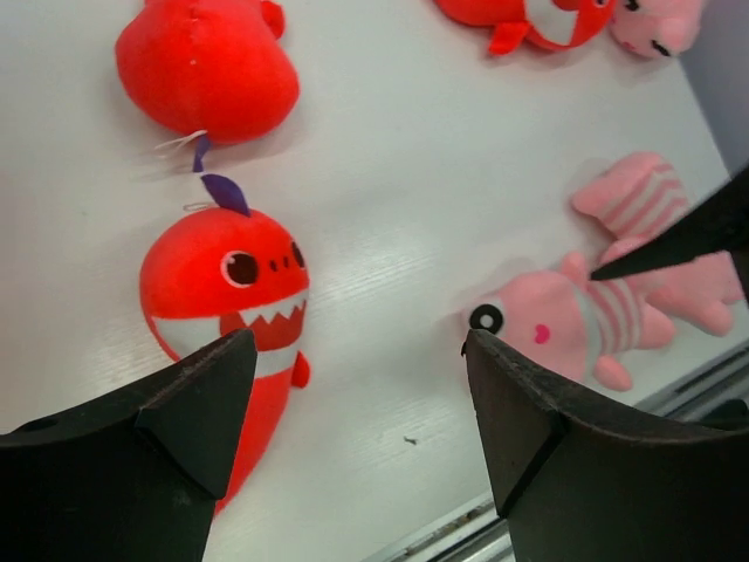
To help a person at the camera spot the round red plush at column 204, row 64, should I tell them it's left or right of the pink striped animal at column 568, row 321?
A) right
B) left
B
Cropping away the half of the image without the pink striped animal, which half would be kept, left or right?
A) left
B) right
B
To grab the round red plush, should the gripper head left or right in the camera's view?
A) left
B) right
A
